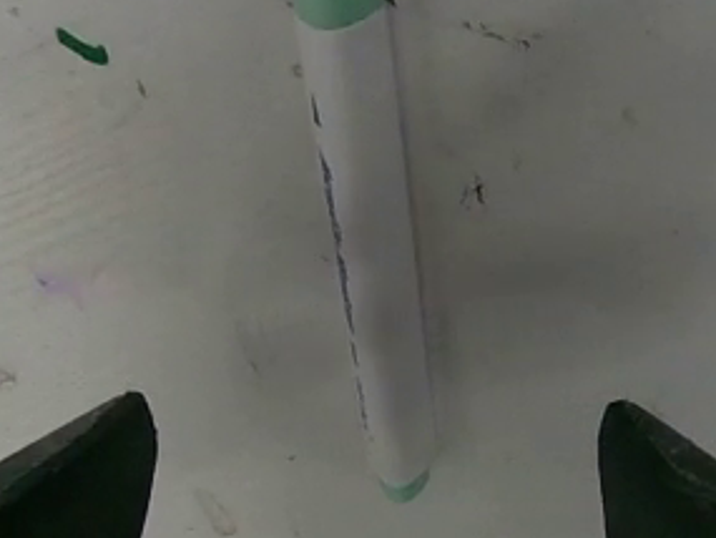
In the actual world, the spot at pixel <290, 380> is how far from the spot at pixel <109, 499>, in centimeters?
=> 5.6 centimeters
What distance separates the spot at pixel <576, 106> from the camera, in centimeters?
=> 14.5 centimeters
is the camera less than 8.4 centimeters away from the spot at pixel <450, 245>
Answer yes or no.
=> No
